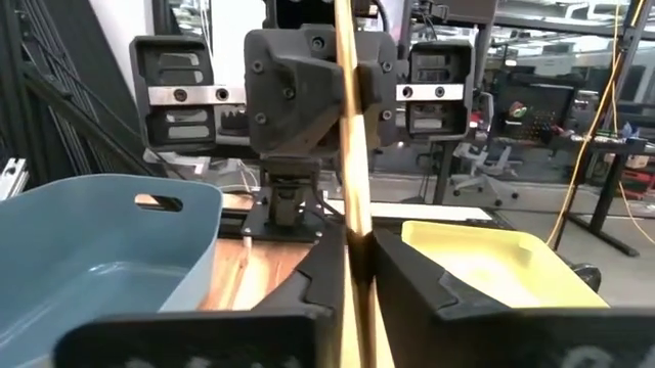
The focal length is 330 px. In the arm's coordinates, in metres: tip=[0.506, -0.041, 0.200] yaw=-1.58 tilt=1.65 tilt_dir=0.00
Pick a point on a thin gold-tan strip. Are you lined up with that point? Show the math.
Thin gold-tan strip: pixel (348, 133)
Spot straight below the gripper: (365, 239)
Gap right in the image: about -0.009 m
Gap up in the image: about 0.014 m
Image right, in the arm's axes = (cos(yaw), sin(yaw)) = (cos(-1.58), sin(-1.58)) = (-0.009, -1.000)
Image up, in the arm's axes = (-sin(yaw), cos(yaw)) = (1.000, -0.009)
Move = gap right * image right + gap up * image up = -0.009 * (-0.009, -1.000) + 0.014 * (1.000, -0.009) = (0.014, 0.009) m
New position = tip + move = (0.506, -0.041) + (0.014, 0.009) = (0.520, -0.032) m
Length of the move = sqrt(0.014^2 + 0.009^2) = 0.017 m
Lined up (within 0.02 m)? 0.017 < 0.02, so yes
